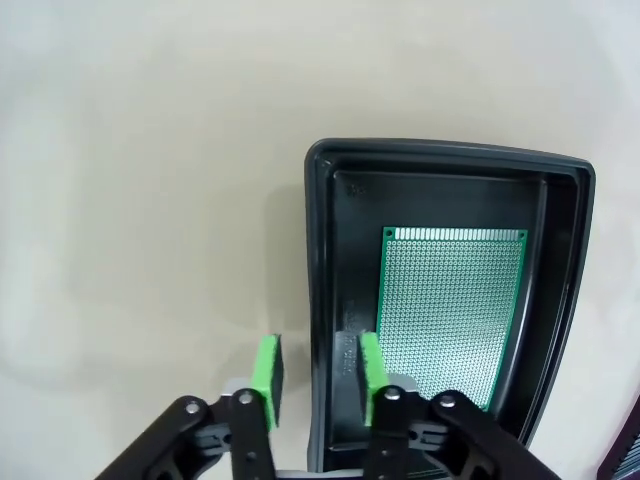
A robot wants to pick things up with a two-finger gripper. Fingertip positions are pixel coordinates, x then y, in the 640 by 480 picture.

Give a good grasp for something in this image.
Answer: [[481, 111], [492, 204]]

